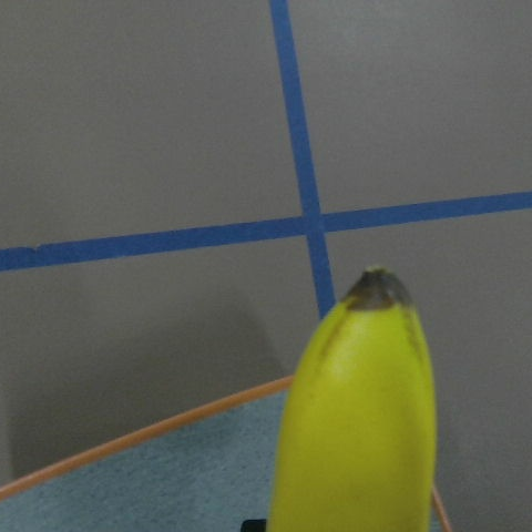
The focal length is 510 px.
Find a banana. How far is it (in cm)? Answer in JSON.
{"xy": [355, 459], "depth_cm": 12.6}
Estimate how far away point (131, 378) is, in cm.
24.4
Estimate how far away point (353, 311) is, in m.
0.145
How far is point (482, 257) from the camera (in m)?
0.296
